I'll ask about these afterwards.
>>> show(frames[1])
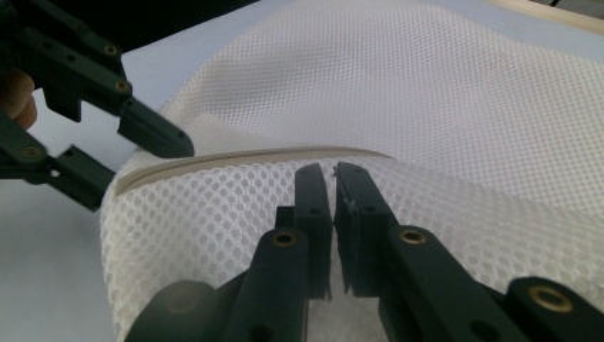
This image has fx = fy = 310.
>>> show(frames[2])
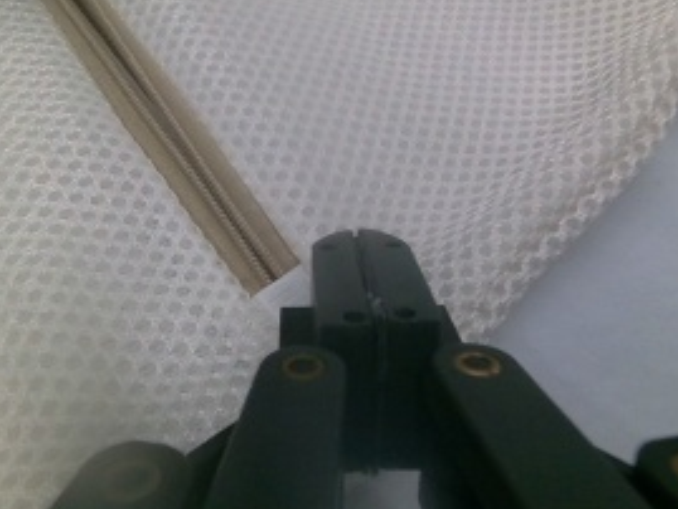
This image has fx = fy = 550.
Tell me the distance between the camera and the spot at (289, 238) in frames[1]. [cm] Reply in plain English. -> The depth is 7.2 cm.
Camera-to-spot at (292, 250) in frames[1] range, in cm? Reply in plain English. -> Maybe 6.6 cm.
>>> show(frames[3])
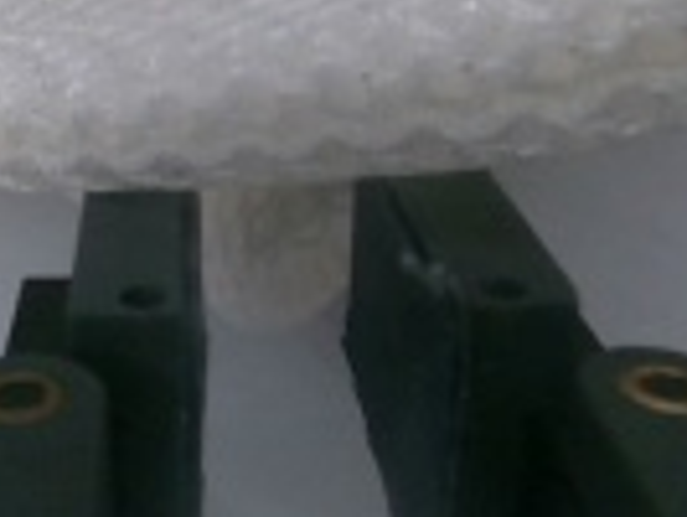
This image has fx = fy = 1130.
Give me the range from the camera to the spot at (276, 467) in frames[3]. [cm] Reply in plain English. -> 15.5 cm.
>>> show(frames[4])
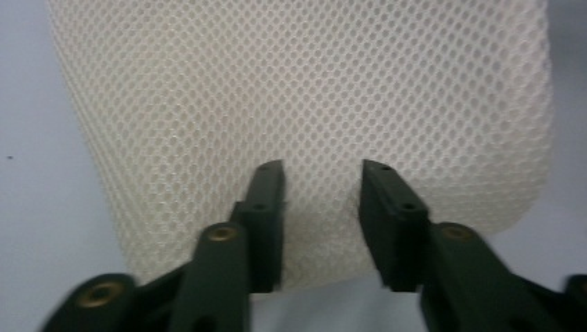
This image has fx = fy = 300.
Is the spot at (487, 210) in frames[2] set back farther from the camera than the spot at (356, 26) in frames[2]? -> No
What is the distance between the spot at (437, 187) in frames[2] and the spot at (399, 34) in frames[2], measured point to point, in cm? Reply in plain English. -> My estimate is 5.7 cm.
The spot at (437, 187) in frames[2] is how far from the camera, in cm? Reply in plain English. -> Around 11.1 cm.
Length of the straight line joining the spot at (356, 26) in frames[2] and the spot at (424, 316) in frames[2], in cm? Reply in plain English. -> I'd say 10.1 cm.
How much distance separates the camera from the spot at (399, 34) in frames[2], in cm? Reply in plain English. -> About 14.6 cm.
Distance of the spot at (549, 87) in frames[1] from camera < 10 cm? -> No
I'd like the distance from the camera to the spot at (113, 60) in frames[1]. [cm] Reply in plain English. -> Around 16.7 cm.
